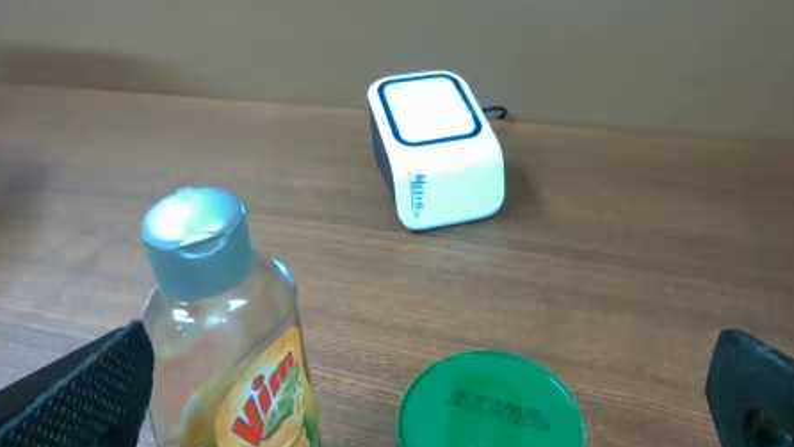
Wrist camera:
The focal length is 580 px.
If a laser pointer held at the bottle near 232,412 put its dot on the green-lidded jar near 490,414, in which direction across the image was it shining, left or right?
Right
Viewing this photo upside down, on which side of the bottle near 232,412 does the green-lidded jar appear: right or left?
Left
